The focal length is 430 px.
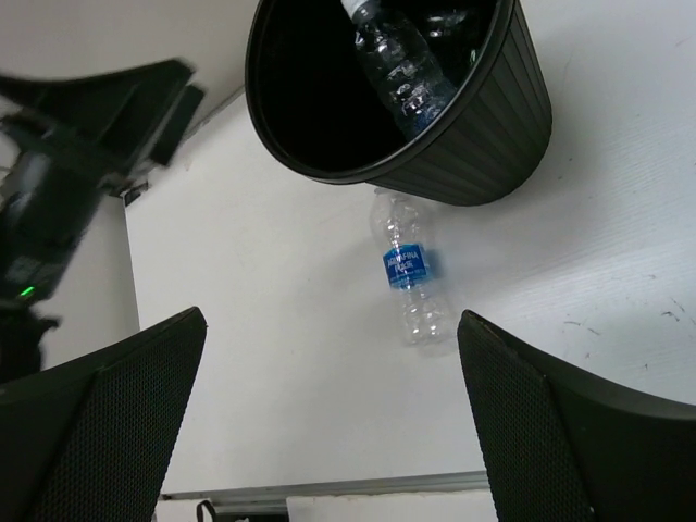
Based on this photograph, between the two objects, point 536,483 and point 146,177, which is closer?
point 536,483

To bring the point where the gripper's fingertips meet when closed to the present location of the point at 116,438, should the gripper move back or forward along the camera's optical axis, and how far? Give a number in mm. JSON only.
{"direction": "back", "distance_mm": 55}

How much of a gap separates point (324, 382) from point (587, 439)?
0.61 metres

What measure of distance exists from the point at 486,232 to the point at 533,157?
10.4 centimetres

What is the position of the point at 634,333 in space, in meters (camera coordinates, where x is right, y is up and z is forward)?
(0.290, -0.067, 0.427)

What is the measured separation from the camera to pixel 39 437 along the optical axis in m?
0.07

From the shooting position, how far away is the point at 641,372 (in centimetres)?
42.2

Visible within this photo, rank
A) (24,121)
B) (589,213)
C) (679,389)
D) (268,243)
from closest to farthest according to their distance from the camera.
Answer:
(24,121) < (679,389) < (589,213) < (268,243)

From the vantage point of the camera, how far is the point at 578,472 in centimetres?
7.0

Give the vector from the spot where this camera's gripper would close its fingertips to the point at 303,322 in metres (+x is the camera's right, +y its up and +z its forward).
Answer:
(-0.065, -0.072, 0.538)

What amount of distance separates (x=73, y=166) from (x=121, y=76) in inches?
2.82

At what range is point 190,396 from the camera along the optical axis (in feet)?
2.81

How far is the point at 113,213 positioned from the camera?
1.05 meters

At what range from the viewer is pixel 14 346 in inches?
11.94

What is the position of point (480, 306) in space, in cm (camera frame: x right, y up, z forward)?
(16.2, -4.7, 52.2)

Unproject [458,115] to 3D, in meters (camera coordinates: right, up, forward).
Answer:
(0.071, 0.098, 0.275)

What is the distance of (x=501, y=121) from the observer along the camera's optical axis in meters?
0.34

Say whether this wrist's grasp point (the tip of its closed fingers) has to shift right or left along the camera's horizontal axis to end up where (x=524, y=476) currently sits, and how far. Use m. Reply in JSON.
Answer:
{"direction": "right", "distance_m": 0.045}

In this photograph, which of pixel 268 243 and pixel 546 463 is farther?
pixel 268 243

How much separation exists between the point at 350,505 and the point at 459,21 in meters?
0.63

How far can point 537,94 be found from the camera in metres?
0.39

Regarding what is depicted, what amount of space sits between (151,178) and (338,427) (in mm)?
712

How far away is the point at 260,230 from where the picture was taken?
75.5 centimetres

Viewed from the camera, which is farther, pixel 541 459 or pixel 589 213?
pixel 589 213

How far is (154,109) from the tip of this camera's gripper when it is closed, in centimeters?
21.4

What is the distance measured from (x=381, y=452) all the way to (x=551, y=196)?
0.40 meters

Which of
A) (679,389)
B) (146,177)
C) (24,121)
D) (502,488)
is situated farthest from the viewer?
(146,177)
